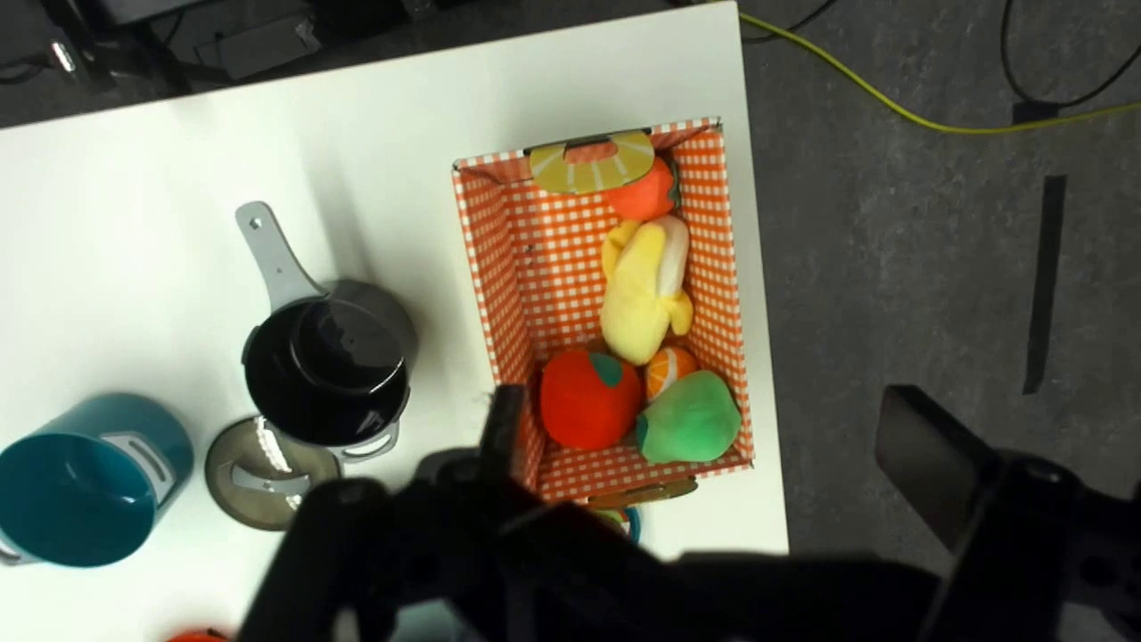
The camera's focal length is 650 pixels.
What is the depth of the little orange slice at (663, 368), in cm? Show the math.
Physical size ≈ 4.2 cm
Opposite edges: (645, 381), (689, 352)
Apparent size = √((689 - 645)² + (381 - 352)²) = 53 px
Distance = focal length · physical size / apparent size = 650 · 4.2 / 53 = 51.5 cm
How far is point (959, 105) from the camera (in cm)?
130.5
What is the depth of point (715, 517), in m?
0.629
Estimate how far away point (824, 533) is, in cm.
159.5
